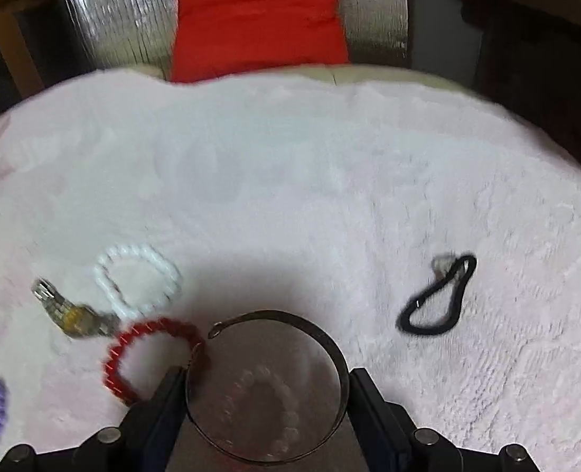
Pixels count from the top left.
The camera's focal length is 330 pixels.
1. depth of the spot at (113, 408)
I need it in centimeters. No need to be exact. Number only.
14
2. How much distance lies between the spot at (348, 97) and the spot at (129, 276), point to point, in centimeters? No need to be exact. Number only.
32
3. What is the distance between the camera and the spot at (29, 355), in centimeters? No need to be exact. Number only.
17
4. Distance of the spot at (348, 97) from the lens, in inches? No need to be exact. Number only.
15
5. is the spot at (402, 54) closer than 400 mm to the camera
No
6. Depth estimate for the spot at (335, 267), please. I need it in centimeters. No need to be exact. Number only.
20
